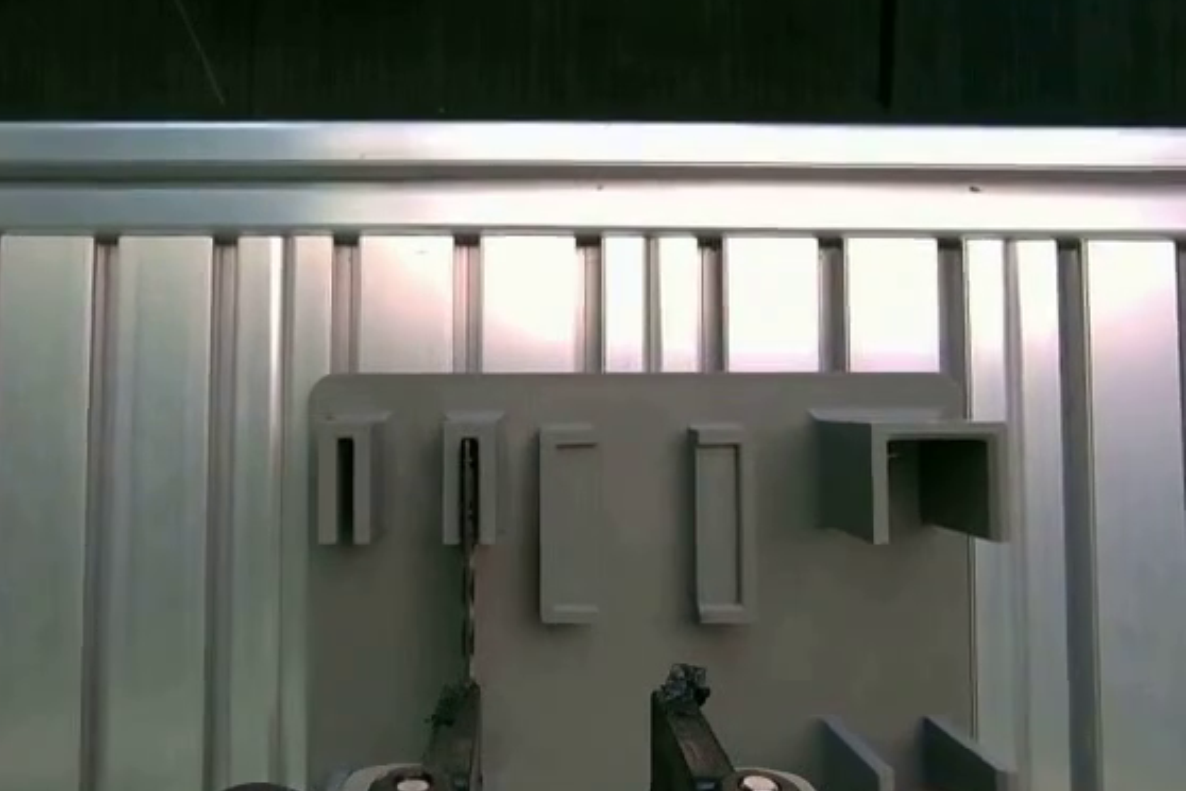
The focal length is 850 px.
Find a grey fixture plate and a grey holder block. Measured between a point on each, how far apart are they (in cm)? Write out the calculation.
Grey fixture plate: at (687, 519), depth ≈ 26.3 cm
Grey holder block: at (861, 477), depth ≈ 23.4 cm
Gap across the image ≈ 4.6 cm
Depth gap = 26.3 - 23.4 = 2.9 cm
Total distance = sqrt(gap across the image^2 + depth gap^2) = sqrt(4.6^2 + 2.9^2) = 5.4 cm
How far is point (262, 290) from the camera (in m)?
0.274
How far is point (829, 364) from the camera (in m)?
0.275
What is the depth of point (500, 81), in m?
1.077
